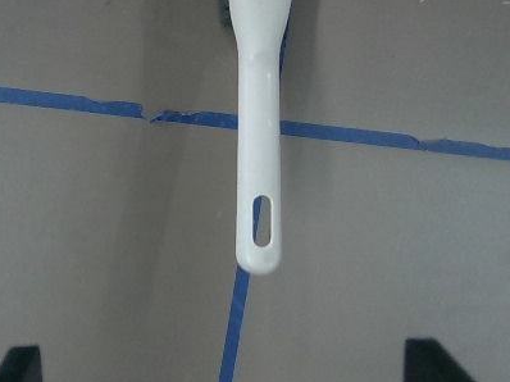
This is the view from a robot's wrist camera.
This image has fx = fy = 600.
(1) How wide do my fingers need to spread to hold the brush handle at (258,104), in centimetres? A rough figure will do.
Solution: I'd put it at 2 centimetres.
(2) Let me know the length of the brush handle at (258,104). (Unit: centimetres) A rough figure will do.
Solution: 12 centimetres, roughly.
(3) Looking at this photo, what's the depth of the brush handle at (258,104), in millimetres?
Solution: I'd estimate 327 millimetres.
